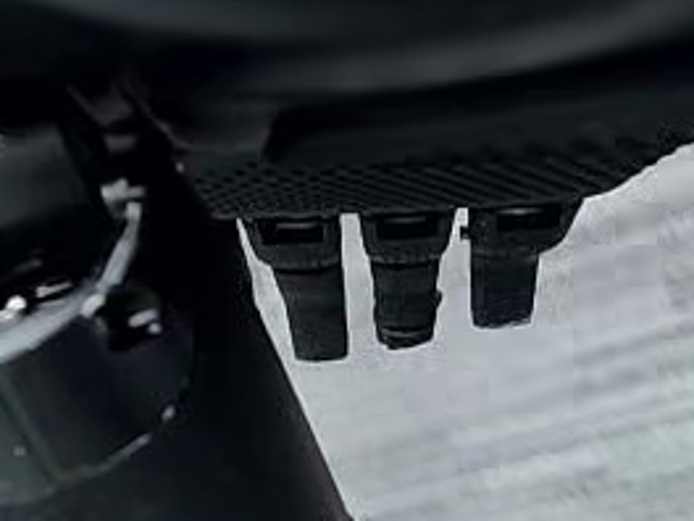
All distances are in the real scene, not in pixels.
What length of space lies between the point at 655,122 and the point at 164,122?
0.122ft

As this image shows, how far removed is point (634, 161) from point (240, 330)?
0.124 feet

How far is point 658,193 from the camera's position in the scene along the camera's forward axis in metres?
0.606

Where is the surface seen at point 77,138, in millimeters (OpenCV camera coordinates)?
(-20, -9, 59)

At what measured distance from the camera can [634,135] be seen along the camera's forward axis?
0.067m

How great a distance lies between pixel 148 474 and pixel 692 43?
48mm

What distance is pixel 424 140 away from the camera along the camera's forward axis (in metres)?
0.065

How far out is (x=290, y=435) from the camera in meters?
0.070

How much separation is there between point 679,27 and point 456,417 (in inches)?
22.57

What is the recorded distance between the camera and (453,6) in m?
0.052

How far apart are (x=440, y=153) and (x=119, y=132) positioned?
2.5cm

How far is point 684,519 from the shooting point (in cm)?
52.9

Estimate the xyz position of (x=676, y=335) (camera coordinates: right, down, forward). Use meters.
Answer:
(0.232, 0.054, 0.569)

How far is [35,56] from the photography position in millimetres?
55

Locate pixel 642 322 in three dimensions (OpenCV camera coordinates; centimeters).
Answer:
(21.1, 4.6, 57.9)

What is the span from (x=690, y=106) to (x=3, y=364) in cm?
5.3

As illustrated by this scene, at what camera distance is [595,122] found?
0.209 ft

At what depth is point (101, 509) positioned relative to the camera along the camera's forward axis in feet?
0.189
